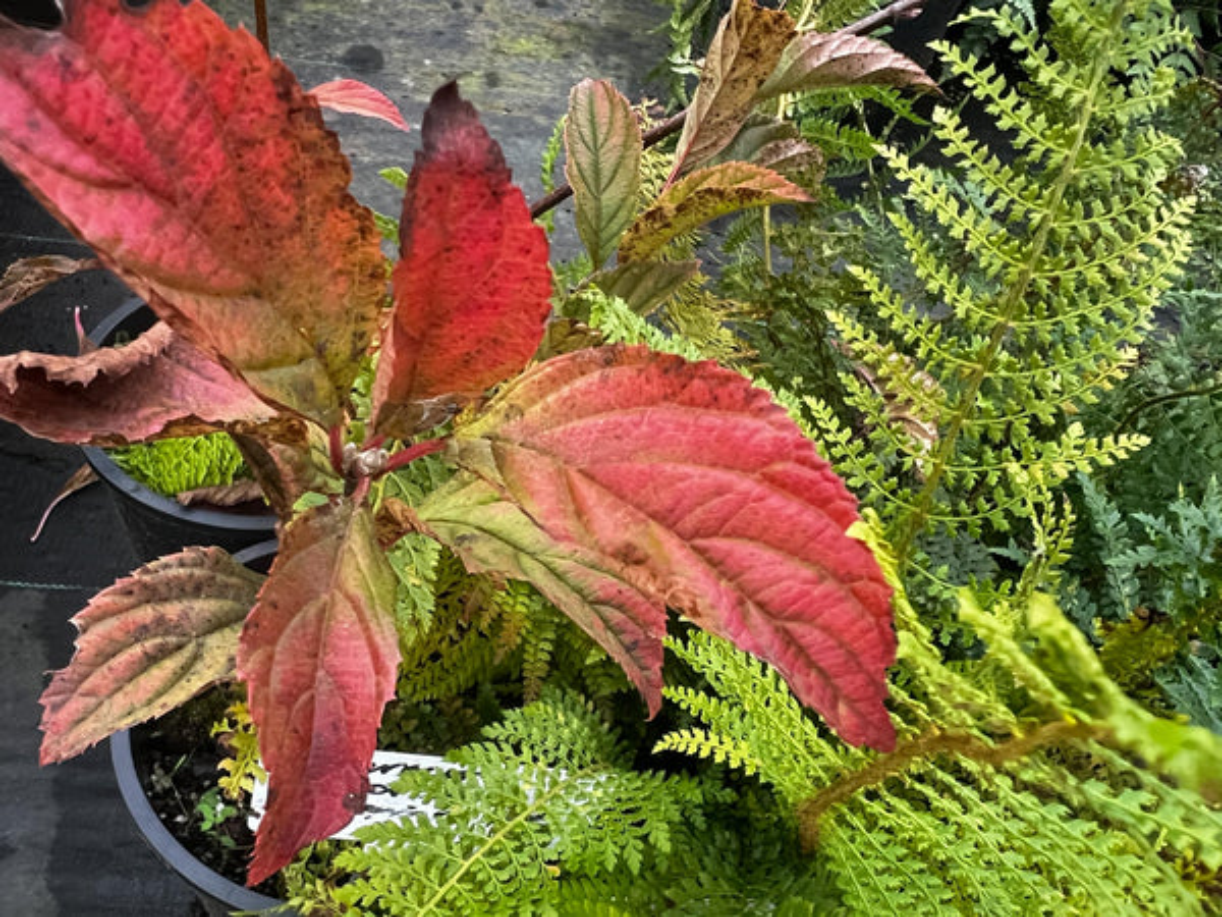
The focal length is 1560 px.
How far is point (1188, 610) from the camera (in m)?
0.500
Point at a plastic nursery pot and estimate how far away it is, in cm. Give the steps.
Location: (155, 508)
Endpoints: (96, 327), (196, 543)
Span in pixels = sqrt((196 - 96)**2 + (543 - 327)**2) = 238 px
Physical span ~ 9.9 cm
Distance = focal length * physical span / span in pixels = 1560 * 9.9 / 238 = 64.9 cm
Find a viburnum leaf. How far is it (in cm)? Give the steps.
Location: (681, 518)
Endpoints: (489, 404), (893, 644)
Span in pixels = sqrt((893 - 489)**2 + (644 - 404)**2) = 470 px
Physical span ~ 10.9 cm
Distance = focal length * physical span / span in pixels = 1560 * 10.9 / 470 = 36.2 cm
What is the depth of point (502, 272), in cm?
37.0
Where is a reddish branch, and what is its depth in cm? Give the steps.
Location: (929, 750)
Endpoints: (799, 807), (1104, 730)
Span in pixels = sqrt((1104 - 799)**2 + (807 - 730)**2) = 315 px
Physical span ~ 8.0 cm
Distance = focal length * physical span / span in pixels = 1560 * 8.0 / 315 = 39.6 cm
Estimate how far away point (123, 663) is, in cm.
44.8
